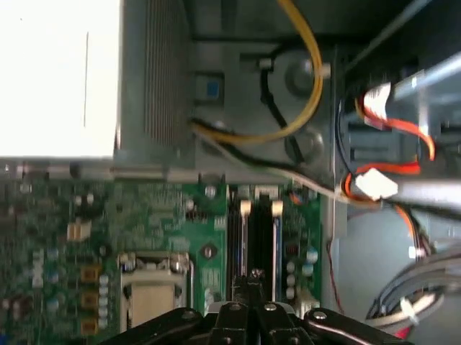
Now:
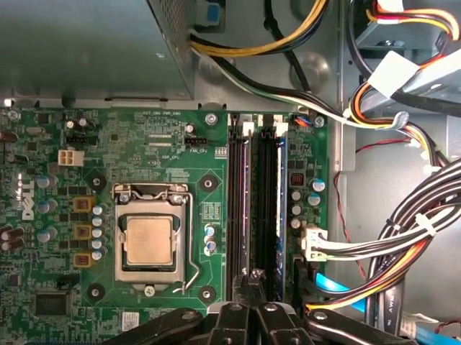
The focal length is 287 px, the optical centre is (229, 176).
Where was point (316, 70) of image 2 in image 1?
[310, 140]
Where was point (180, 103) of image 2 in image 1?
[181, 173]
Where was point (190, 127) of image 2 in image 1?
[191, 202]
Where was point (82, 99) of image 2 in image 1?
[88, 168]
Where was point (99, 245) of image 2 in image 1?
[105, 312]
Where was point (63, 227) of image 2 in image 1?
[71, 293]
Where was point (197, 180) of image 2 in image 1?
[198, 249]
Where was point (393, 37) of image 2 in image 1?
hidden
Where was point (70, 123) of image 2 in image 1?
[79, 198]
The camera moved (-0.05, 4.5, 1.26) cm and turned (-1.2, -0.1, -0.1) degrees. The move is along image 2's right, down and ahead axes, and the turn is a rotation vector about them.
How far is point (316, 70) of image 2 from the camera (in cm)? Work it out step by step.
Same point in image 1: (310, 140)
Lens distortion: small
With the camera's turn undone = (310, 140) rotated by (1.2, 0.1, 0.1) degrees = (311, 134)
Shift in y = 134 - 70 = 64 px
Pixels from centre = 134 - 176 = -42 px
Depth = (focal length * move down - pixels from centre * move ahead) / shift = (287 * 4.5 - (-42) * 1.26) / 64 = (1291.5 - (-52.92)) / 64 = 1344.42 / 64 = 21.0 cm
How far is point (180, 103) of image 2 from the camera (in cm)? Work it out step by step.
Same point in image 1: (181, 173)
Lens distortion: small
With the camera's turn undone = (181, 173) rotated by (1.2, 0.1, 0.1) degrees = (182, 167)
Shift in y = 167 - 103 = 64 px
Pixels from centre = 167 - 176 = -9 px
Depth = (focal length * move down - pixels from centre * move ahead) / shift = (287 * 4.5 - (-9) * 1.26) / 64 = (1291.5 - (-11.34)) / 64 = 1302.84 / 64 = 20.4 cm
